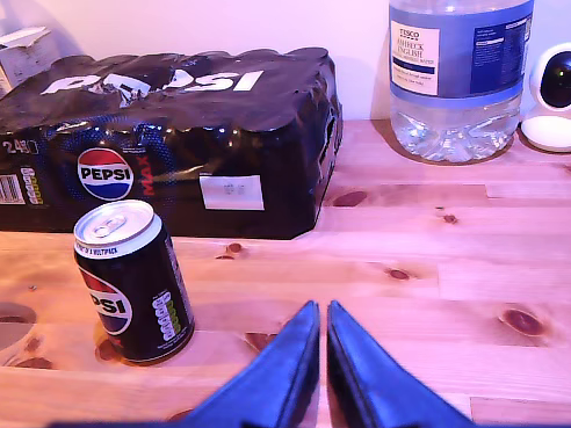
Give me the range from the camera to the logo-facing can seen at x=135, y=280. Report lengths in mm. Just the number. 366
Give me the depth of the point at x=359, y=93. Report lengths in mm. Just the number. 716
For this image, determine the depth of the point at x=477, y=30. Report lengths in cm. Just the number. 51.1
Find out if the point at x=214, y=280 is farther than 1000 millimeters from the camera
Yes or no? no
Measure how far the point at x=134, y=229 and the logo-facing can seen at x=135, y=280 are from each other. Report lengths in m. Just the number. 0.035
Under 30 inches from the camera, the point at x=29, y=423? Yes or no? yes
